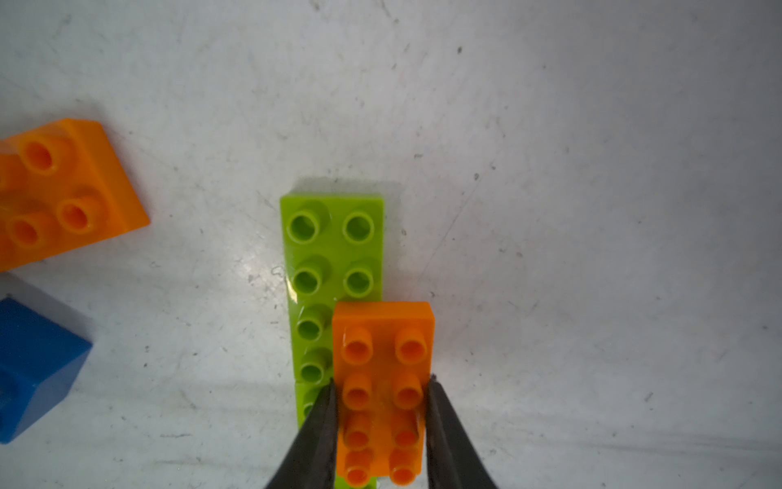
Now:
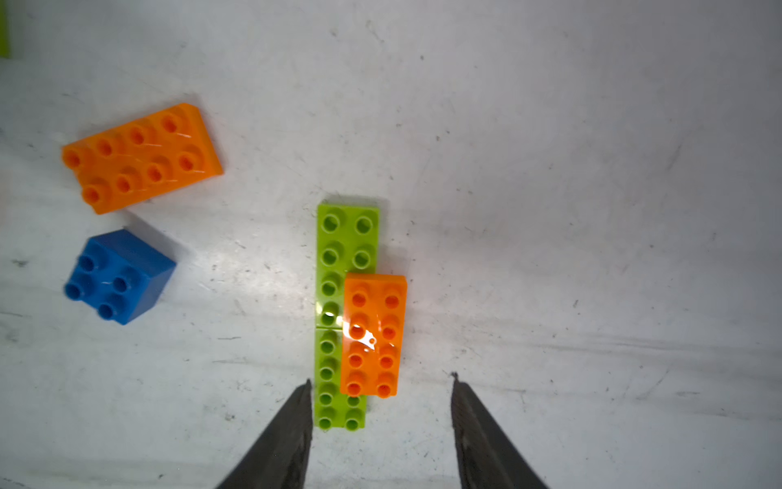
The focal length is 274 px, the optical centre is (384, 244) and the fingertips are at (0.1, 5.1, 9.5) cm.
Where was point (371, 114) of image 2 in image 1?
[375, 139]
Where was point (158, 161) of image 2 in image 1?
[29, 214]
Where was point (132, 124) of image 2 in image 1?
out of view
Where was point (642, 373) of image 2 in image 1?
[721, 476]
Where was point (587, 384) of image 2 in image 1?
[649, 487]
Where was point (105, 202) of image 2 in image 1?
out of view
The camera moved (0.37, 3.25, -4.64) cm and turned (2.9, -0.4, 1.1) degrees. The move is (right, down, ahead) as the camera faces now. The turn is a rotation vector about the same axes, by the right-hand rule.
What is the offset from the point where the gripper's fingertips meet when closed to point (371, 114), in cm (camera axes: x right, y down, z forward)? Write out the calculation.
In image 1: (375, 139)
Lens distortion: small, but non-square pixels can throw off triangulation
Depth ≈ 13.3 cm
Right of the camera ≈ -0.6 cm
Down from the camera ≈ -5.9 cm
Offset = (right, down, depth) - fingertips = (-0.6, -5.9, 13.3) - (0.1, 5.1, 9.5) = (-0.7, -11.0, 3.8) cm
Is that point where the fingertips would close? no
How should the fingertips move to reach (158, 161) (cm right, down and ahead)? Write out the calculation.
In image 1: (29, 214)
Lens distortion: small
Corrected for the turn = (29, 214) rotated by (-2.9, 0.4, -1.1) degrees = (35, 235)
Parallax in x = 35 - 158 = -123 px
Pixels from centre = 35 - 384 = -349 px
Depth = (focal length × move right - pixels from centre × move ahead) / parallax = (274 × 0.37 - (-349) × (-4.64)) / (-123) = (101.38 - 1619.36) / (-123) = -1517.98 / (-123) = 12.3 cm
Right of the camera ≈ -10.1 cm
Down from the camera ≈ -3.5 cm
Offset = (right, down, depth) - fingertips = (-10.1, -3.5, 12.3) - (0.1, 5.1, 9.5) = (-10.2, -8.6, 2.8) cm
Is that point where the fingertips would close? no
